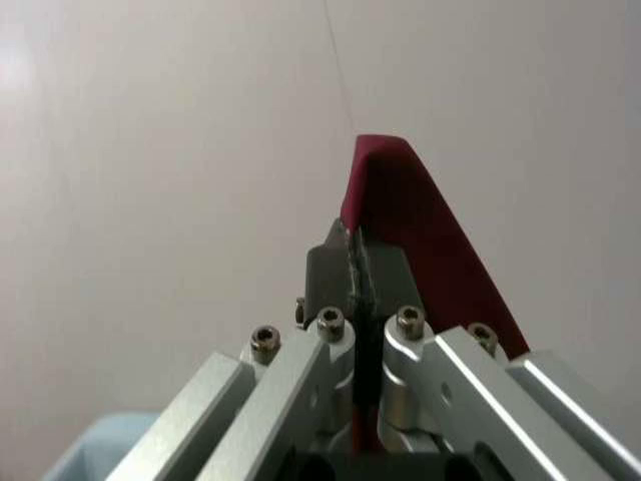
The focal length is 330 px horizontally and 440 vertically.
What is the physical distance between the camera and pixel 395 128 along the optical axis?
0.532 m

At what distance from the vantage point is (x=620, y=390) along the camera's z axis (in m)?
0.420

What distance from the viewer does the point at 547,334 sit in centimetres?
45.5
